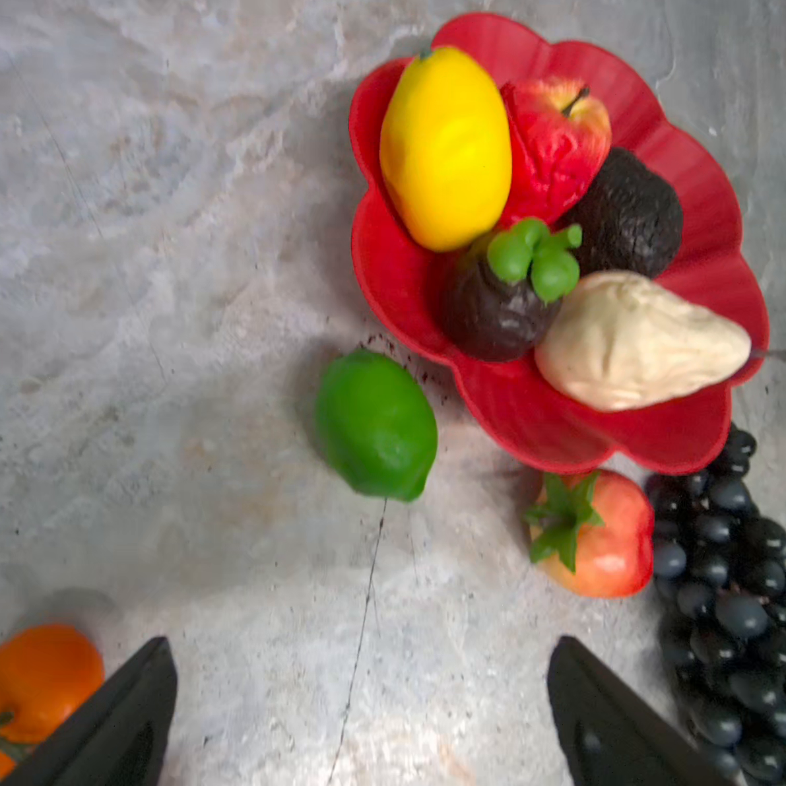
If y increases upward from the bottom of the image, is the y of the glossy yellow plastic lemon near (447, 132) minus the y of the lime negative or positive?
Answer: positive
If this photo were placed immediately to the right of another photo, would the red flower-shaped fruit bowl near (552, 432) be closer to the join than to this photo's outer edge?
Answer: no
